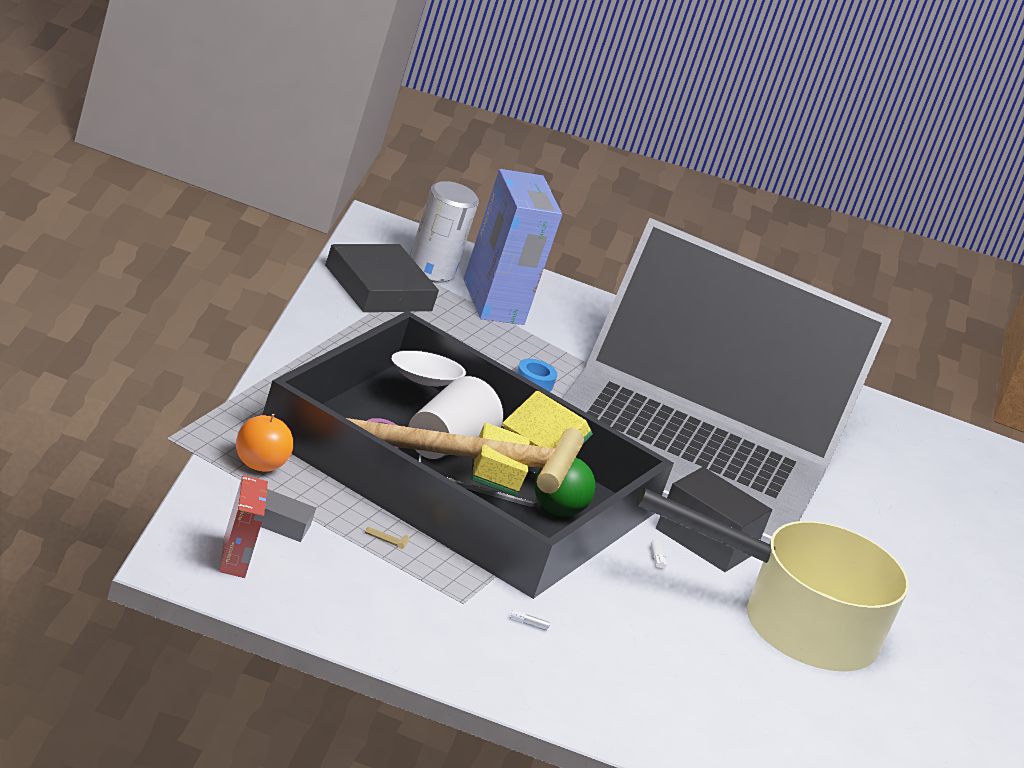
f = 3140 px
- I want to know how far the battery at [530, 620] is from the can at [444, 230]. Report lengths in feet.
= 2.5
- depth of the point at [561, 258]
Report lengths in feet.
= 21.1
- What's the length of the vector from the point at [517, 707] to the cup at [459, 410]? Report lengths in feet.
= 1.6
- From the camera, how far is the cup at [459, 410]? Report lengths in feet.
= 12.3
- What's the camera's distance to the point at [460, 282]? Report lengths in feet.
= 13.8
